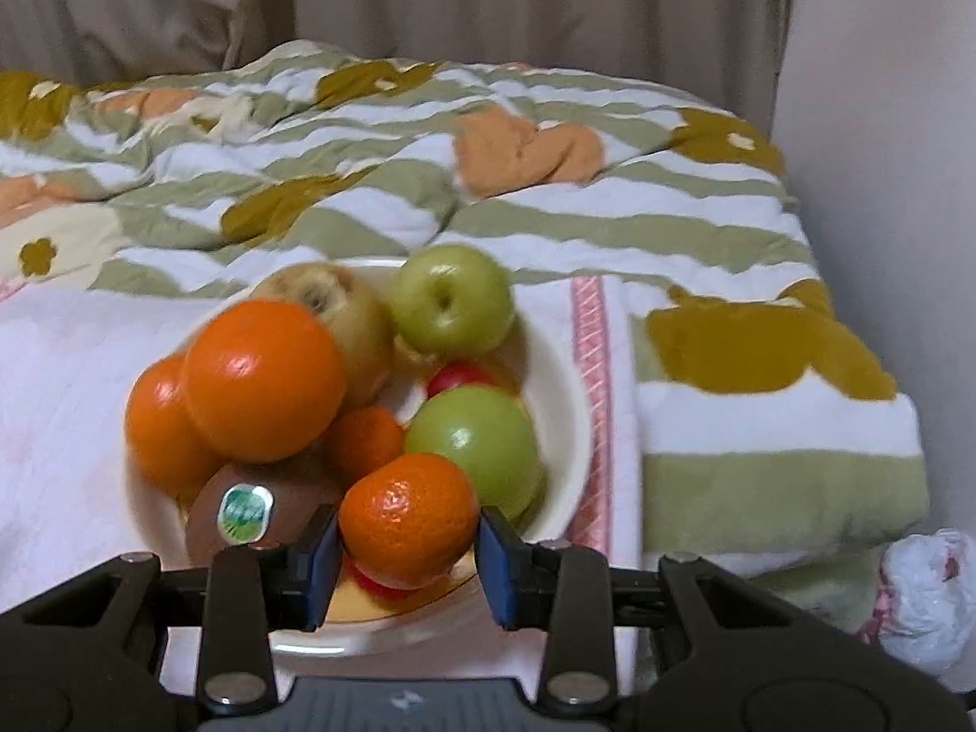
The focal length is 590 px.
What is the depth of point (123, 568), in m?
0.088
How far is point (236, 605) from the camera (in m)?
0.078
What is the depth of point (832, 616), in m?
0.399
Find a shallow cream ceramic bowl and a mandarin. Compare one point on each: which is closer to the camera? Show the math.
Shallow cream ceramic bowl: at (554, 396), depth ≈ 24.3 cm
Mandarin: at (263, 371), depth ≈ 18.8 cm
Compare the depths: 18.8 < 24.3
Closer: mandarin
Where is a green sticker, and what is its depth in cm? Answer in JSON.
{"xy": [246, 505], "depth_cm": 19.4}
